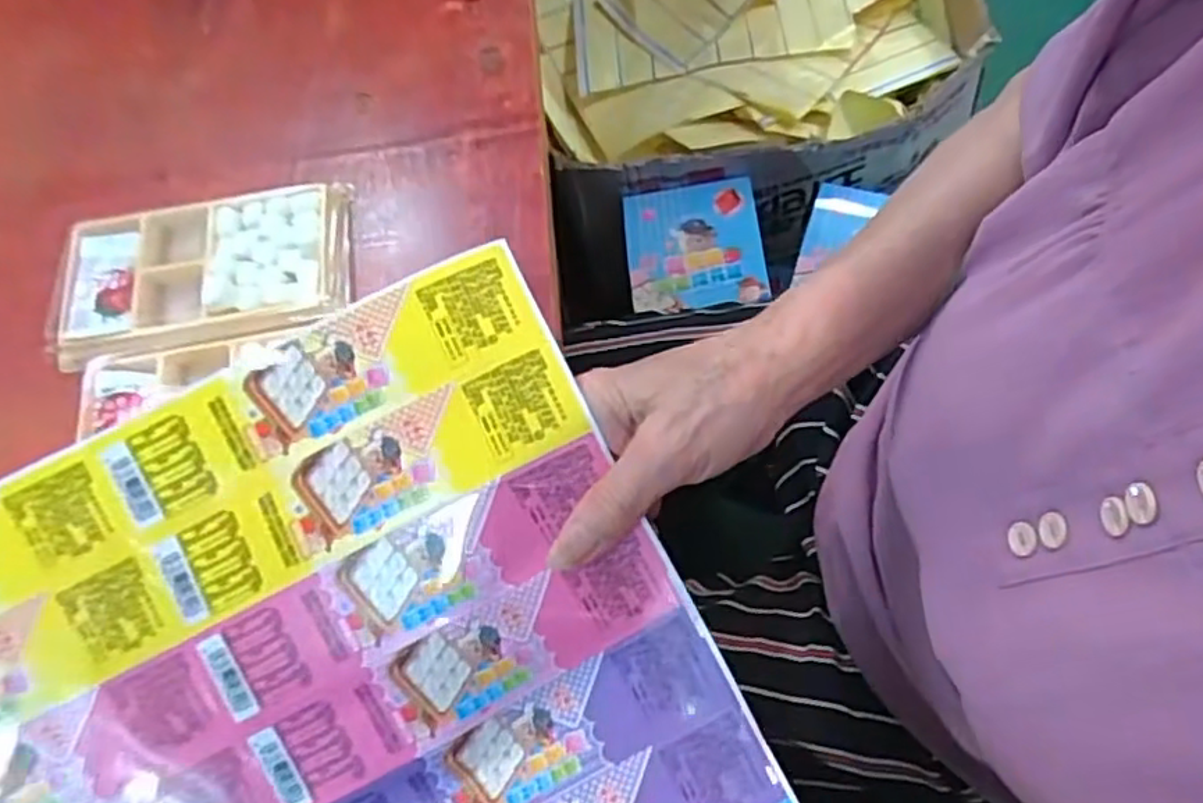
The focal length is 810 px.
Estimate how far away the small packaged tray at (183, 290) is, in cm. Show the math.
Opposite edges: (57, 301), (349, 238)
Actual span ≈ 14.4 cm
Apparent span = sqrt((349 - 57)^2 + (301 - 238)^2) = 299 px
Depth = focal length * actual span / apparent span = 810 * 14.4 / 299 = 39.0 cm
